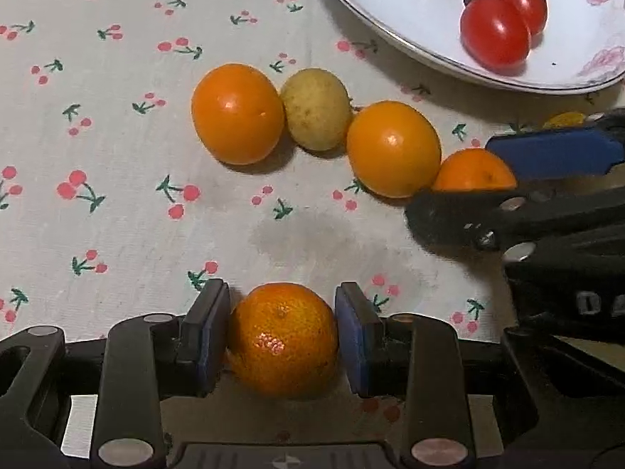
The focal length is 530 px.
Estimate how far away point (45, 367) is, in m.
0.081
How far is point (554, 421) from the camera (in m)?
0.062
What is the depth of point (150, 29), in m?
0.227
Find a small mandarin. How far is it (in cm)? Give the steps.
Location: (282, 349)
Opposite edges: (282, 282), (282, 398)
Apparent span = 398 - 282 = 116 px
Real span ~ 3.3 cm
Depth = focal length * real span / apparent span = 530 * 3.3 / 116 = 15.1 cm
